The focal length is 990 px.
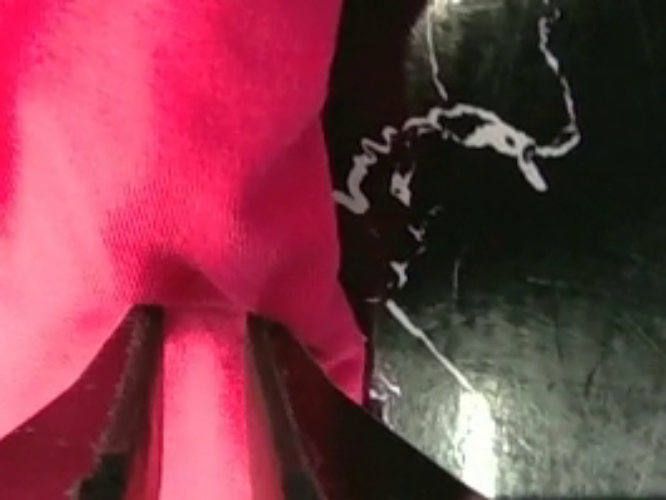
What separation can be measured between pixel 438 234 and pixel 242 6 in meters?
0.040

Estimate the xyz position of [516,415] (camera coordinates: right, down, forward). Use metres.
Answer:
(0.025, 0.023, 0.142)

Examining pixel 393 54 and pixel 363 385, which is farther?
pixel 363 385

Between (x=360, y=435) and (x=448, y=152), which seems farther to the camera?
(x=448, y=152)

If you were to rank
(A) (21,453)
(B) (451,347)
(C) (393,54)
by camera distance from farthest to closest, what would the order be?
(B) (451,347), (C) (393,54), (A) (21,453)

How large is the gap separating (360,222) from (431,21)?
3.3cm

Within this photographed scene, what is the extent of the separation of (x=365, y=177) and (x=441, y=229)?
1.2 centimetres

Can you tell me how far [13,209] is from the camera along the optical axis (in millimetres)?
142

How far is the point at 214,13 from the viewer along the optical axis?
0.111 meters

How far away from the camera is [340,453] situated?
0.092 metres

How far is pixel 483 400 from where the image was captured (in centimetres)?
14.3

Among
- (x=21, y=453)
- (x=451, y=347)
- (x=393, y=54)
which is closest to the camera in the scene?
(x=21, y=453)

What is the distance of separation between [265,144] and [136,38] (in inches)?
0.79

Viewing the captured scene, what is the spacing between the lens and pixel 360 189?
132 millimetres

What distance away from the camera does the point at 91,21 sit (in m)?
0.118

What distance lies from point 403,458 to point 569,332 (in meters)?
0.045

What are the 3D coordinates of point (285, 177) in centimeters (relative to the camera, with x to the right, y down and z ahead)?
(-0.6, -0.9, 12.5)

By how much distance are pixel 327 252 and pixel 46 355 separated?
0.172 ft

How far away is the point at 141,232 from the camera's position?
0.423 feet

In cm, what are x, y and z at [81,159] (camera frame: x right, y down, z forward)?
(-3.4, -1.2, 12.9)

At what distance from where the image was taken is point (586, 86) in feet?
0.357

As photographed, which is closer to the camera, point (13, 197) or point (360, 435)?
point (360, 435)

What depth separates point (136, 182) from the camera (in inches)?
4.93
